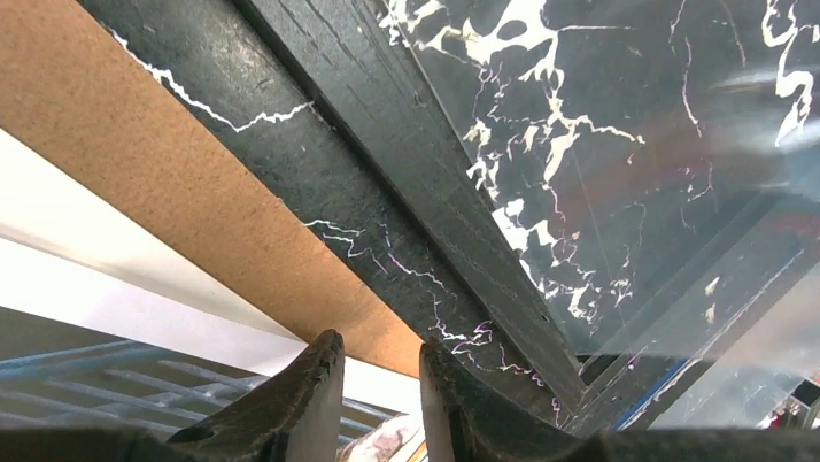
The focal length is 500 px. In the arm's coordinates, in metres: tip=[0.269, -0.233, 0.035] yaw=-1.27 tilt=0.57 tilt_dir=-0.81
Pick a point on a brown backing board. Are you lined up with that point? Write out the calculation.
Brown backing board: pixel (22, 56)
Where the gripper would land: (354, 310)
Offset right in the picture ~ -0.062 m
Offset up in the picture ~ 0.083 m
Picture right, in the arm's axes = (cos(yaw), sin(yaw)) = (cos(-1.27), sin(-1.27)) = (0.296, -0.955)
Picture up, in the arm's axes = (-sin(yaw), cos(yaw)) = (0.955, 0.296)
Move = offset right * picture right + offset up * picture up = -0.062 * (0.296, -0.955) + 0.083 * (0.955, 0.296) = (0.061, 0.084) m
Target = tip + move = (0.269, -0.233) + (0.061, 0.084) = (0.330, -0.149) m
Length of the move = sqrt(0.061**2 + 0.084**2) = 0.104 m
Lined up (within 0.02 m)? 0.104 >= 0.02, so no
